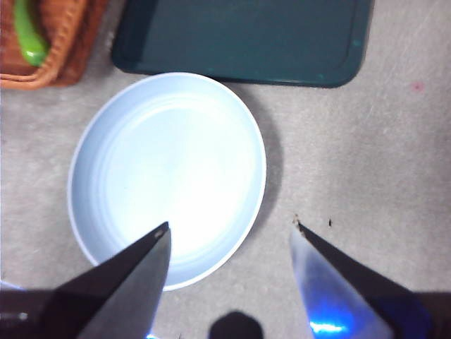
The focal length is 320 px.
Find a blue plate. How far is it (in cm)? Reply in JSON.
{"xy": [170, 177], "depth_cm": 31.1}
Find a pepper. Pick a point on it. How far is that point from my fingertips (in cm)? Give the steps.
Where the fingertips would meet: at (230, 229), depth: about 13.4 cm
Pepper: at (28, 36), depth: about 36.0 cm
Ahead = object depth - fingertip depth = 36.0 - 13.4 = 22.6 cm
Right of the fingertips: about -22.9 cm
Down from the fingertips: about -17.5 cm
Total distance = sqrt(ahead^2 + right^2 + down^2) = sqrt(22.6^2 + (-22.9)^2 + (-17.5)^2) = 36.6 cm
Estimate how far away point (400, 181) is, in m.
0.252
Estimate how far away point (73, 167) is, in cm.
30.9
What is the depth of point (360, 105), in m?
0.274
